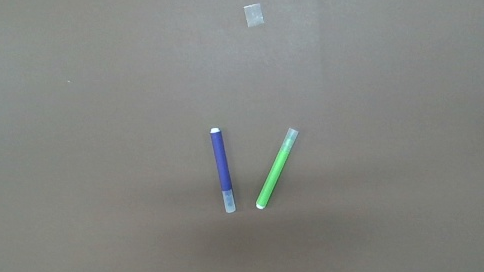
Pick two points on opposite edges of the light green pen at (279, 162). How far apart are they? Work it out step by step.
Real size ≈ 13.2 cm
Edge pixels: (259, 208), (294, 129)
Apparent size = √((294 − 259)² + (208 − 129)²) = 86 px
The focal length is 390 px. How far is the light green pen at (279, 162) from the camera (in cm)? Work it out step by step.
Depth = focal length × real size / apparent size = 390 × 13.2 / 86 = 59.9 cm
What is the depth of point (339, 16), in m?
0.542
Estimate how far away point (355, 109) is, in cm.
56.2
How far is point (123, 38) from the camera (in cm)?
57.6
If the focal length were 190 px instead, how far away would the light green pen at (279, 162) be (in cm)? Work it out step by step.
Depth = focal length × real size / apparent size = 190 × 13.2 / 86 = 29.2 cm
